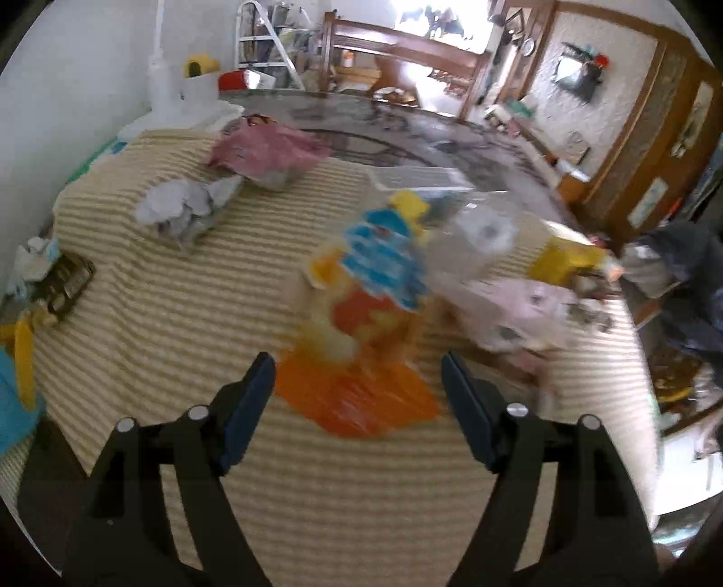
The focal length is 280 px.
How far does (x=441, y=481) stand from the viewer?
14.1 centimetres

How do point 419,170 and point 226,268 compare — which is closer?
point 226,268

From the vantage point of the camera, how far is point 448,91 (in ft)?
12.351

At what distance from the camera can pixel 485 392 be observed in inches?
3.28

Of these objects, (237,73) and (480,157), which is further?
(237,73)

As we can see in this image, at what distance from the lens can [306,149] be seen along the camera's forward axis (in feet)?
0.771

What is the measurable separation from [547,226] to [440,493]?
1.241ft

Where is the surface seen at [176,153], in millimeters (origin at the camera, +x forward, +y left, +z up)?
(253, 220, 156)

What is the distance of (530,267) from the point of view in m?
0.257

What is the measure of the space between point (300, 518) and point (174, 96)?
0.532m

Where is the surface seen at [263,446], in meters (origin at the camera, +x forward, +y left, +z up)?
(0.139, 0.059, -0.099)

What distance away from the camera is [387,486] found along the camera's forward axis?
0.449 ft

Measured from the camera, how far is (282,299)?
0.202 meters

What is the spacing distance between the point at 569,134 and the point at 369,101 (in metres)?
2.964

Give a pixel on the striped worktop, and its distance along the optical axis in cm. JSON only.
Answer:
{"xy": [190, 316], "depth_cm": 17.8}

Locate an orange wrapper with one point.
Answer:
[357,402]

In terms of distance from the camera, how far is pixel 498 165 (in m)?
0.436

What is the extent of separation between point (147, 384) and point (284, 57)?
40.89 inches

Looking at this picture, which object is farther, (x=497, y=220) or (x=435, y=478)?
(x=497, y=220)
